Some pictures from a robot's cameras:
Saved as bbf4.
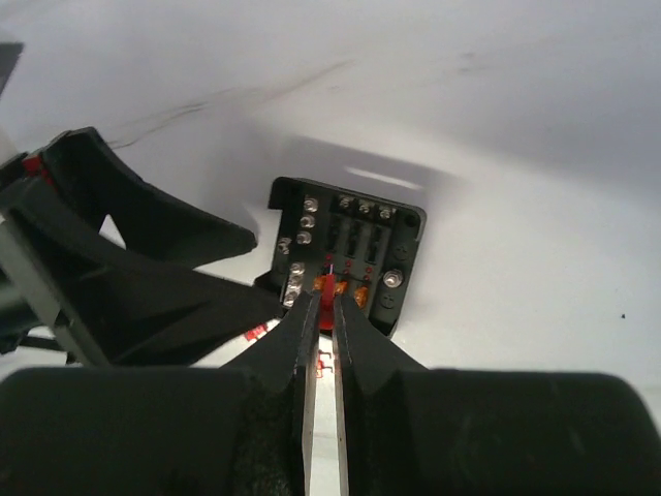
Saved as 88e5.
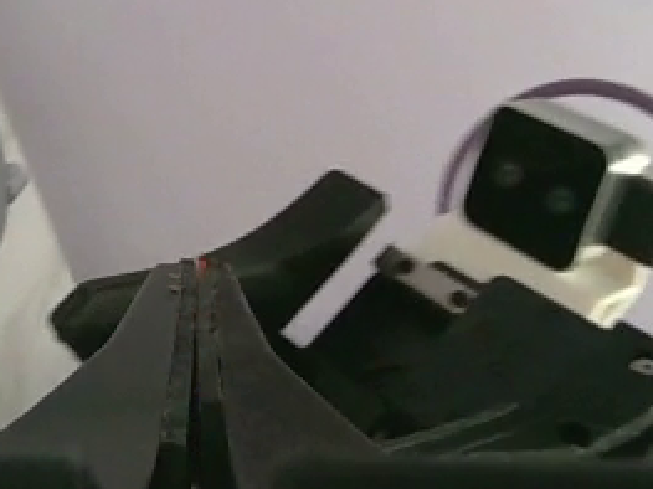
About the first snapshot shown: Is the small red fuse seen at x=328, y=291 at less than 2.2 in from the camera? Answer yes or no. No
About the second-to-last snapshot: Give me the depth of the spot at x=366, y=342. 3.7 in
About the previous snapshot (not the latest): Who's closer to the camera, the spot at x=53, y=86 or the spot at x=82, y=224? The spot at x=82, y=224
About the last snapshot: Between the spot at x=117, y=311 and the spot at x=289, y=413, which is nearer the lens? The spot at x=289, y=413
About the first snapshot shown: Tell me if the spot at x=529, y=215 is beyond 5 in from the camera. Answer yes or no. Yes
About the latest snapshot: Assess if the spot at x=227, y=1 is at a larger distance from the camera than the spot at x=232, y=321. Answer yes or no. Yes
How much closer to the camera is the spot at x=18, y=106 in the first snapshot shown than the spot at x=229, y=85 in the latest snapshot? 17.5 in
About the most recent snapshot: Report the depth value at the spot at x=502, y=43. 30.0 in
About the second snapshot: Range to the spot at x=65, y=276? 29.4 in
